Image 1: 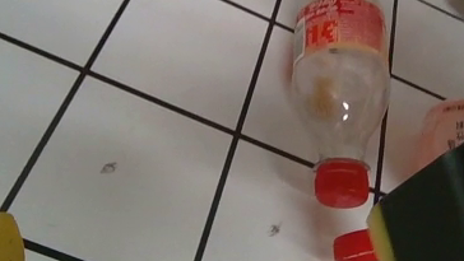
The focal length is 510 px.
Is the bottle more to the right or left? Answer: right
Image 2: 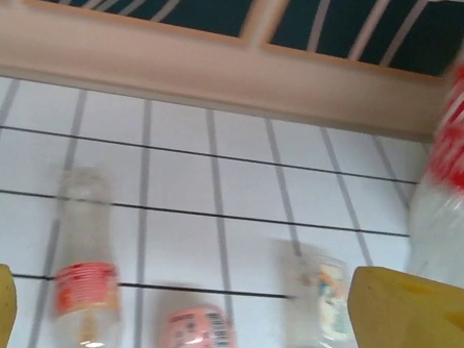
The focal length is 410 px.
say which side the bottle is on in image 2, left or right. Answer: left
